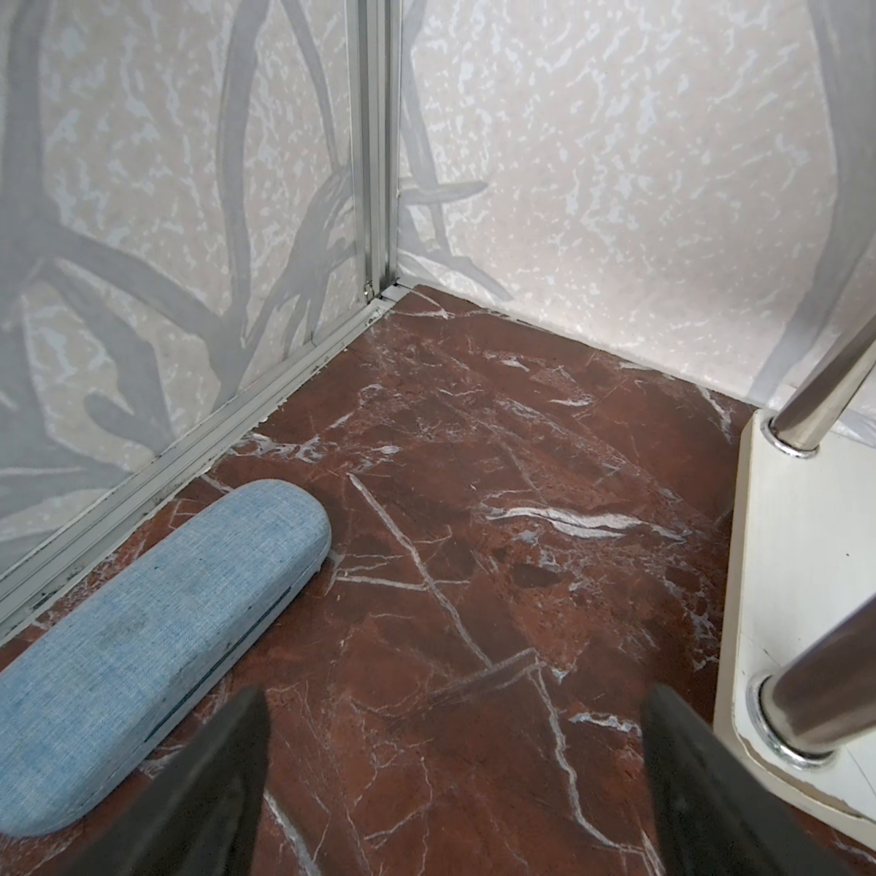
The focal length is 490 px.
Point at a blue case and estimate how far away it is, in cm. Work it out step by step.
Location: (90, 698)
Endpoints: (86, 600), (192, 706)
Apparent span = √((192 - 86)² + (706 - 600)²) = 150 px
Real span ≈ 6.1 cm
Depth = focal length × real span / apparent span = 490 × 6.1 / 150 = 19.9 cm
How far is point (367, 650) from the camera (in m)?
0.244
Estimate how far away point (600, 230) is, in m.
0.428
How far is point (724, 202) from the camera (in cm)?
37.7
